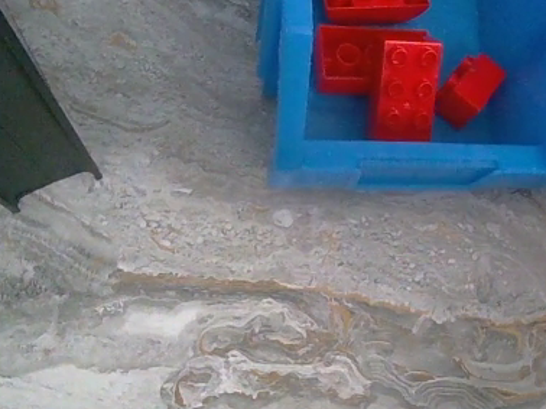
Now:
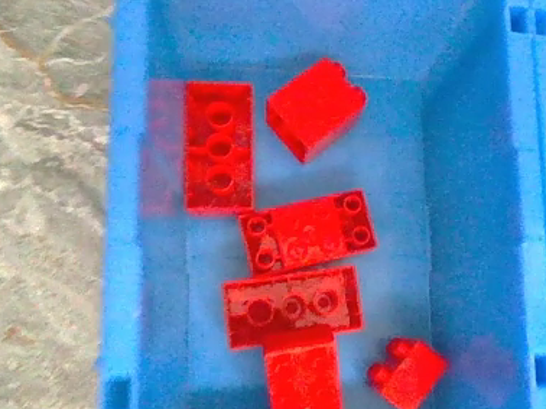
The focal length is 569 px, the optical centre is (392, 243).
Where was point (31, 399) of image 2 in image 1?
[136, 94]
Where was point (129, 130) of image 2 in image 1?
out of view
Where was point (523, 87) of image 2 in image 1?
out of view
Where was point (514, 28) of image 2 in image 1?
out of view
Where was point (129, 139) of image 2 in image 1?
out of view
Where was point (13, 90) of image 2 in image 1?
out of view
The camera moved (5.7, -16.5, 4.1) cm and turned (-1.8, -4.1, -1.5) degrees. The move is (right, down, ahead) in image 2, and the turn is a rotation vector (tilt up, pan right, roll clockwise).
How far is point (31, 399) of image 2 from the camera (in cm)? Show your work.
In image 1: (136, 94)
Lens distortion: too large to triangulate
Estimated depth ≈ 26.3 cm
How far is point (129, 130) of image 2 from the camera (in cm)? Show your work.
In image 1: out of view, so can't triangulate
Estimated depth ≈ 18.4 cm
